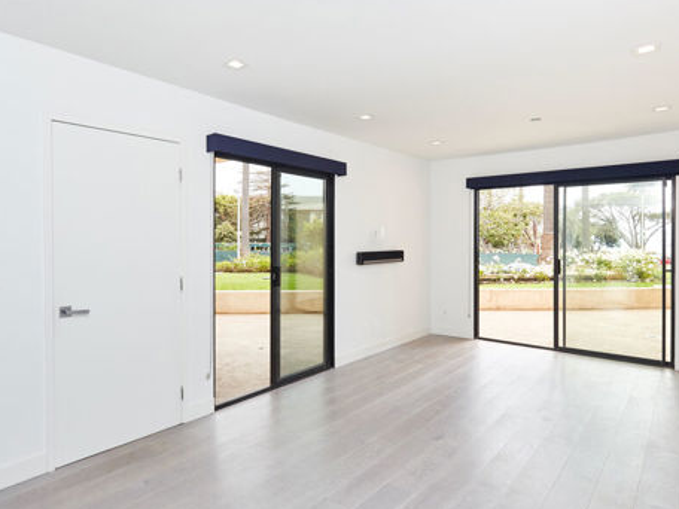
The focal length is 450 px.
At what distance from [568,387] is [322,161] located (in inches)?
124

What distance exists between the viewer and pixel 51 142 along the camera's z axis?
2.66 m

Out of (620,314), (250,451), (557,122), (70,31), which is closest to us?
(70,31)

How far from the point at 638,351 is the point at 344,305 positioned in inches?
129

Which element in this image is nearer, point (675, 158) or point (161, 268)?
point (161, 268)

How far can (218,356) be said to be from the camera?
455 cm

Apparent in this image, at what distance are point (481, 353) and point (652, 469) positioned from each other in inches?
107

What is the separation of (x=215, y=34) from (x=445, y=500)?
282cm

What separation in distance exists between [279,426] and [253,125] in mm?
2489

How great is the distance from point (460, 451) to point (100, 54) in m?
3.38

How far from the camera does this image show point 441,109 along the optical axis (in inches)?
155

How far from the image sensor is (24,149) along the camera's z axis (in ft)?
8.39

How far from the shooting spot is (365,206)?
534 cm

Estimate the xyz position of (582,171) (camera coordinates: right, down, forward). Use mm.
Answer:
(2784, -952, 5251)

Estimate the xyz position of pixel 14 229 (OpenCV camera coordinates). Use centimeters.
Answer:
(-184, -14, 252)

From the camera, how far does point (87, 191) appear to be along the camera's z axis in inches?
111

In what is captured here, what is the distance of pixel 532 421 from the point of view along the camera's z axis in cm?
343

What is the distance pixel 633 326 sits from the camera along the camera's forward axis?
5.15 m

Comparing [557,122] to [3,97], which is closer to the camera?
[3,97]

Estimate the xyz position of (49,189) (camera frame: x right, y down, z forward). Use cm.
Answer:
(-172, -39, 265)

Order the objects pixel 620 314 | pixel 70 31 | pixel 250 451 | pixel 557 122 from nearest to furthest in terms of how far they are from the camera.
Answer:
pixel 70 31, pixel 250 451, pixel 557 122, pixel 620 314

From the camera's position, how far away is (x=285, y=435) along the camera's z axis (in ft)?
10.5

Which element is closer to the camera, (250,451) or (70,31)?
(70,31)
